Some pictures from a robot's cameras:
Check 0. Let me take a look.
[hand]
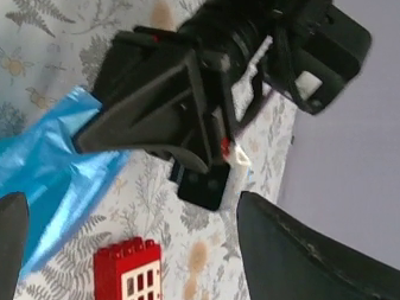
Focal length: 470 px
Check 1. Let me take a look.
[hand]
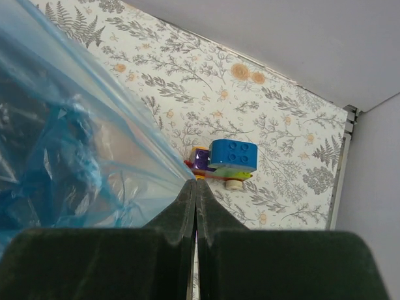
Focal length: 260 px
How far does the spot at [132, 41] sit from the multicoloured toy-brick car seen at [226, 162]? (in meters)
0.325 metres
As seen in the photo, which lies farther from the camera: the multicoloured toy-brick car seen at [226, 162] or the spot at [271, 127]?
The spot at [271, 127]
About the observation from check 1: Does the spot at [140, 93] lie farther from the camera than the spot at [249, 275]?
Yes
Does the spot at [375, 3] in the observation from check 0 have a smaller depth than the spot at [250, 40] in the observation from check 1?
No
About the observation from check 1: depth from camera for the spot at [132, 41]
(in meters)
0.491 metres
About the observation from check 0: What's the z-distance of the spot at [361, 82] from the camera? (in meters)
0.785 metres
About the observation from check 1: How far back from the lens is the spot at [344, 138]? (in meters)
0.552 metres
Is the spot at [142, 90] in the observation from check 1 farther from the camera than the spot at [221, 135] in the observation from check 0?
Yes
